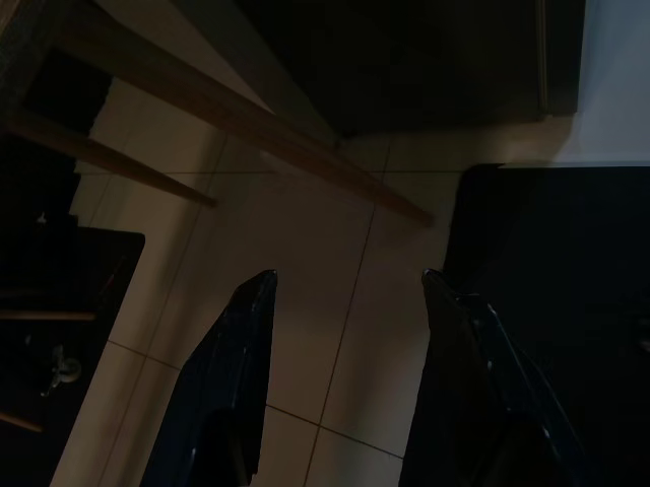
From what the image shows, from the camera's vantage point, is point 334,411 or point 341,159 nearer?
point 341,159

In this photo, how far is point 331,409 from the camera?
0.85 meters

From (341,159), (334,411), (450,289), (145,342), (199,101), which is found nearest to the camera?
(450,289)

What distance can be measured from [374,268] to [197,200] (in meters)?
0.59

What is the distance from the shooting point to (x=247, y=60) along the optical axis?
79.5 centimetres

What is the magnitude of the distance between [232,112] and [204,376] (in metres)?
0.44

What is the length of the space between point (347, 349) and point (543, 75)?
0.65 metres

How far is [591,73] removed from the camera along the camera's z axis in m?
0.82

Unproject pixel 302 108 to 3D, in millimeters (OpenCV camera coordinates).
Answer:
(-52, -312, 931)

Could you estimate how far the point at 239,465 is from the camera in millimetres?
72

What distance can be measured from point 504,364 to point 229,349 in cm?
5.0

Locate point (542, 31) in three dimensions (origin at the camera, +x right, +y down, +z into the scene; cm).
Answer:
(33.9, -33.1, 62.4)

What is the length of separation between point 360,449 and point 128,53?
2.490 feet

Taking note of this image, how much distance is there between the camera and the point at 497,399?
68 mm

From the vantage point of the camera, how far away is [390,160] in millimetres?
986

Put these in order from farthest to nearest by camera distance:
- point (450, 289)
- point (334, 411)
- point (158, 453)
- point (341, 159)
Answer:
point (334, 411)
point (341, 159)
point (450, 289)
point (158, 453)

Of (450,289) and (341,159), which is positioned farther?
(341,159)

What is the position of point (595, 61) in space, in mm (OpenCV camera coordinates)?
(559, -378, 828)

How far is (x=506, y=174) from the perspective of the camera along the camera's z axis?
846 millimetres

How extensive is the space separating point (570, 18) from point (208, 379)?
0.74 m

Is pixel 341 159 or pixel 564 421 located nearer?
pixel 564 421

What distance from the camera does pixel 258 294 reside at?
9.2 centimetres

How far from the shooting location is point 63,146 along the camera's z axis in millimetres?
775
